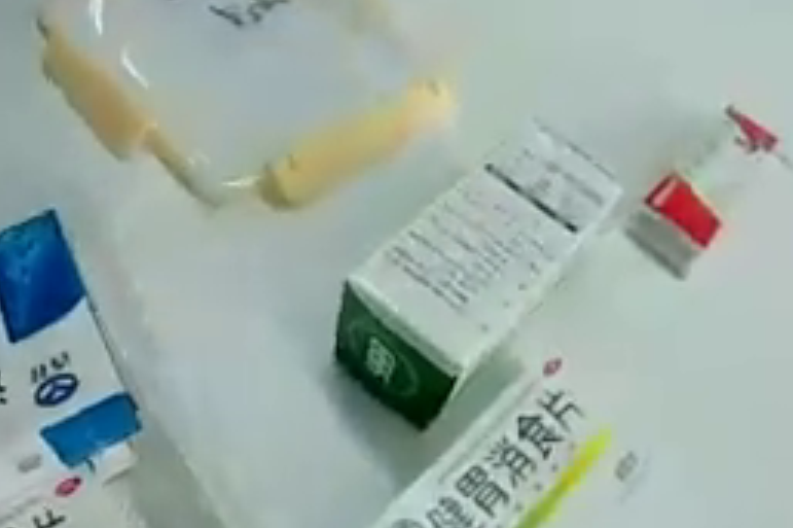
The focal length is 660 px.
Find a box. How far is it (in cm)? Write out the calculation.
Position in the image: (479, 257)
Opposite edges: (418, 219), (523, 314)
Apparent span = √((523 − 418)² + (314 − 219)²) = 142 px
True span ≈ 5.0 cm
Depth = focal length × true span / apparent span = 660 × 5.0 / 142 = 23.2 cm
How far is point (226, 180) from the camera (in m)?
0.28
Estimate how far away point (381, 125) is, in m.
0.31
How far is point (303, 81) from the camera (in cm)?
31.6
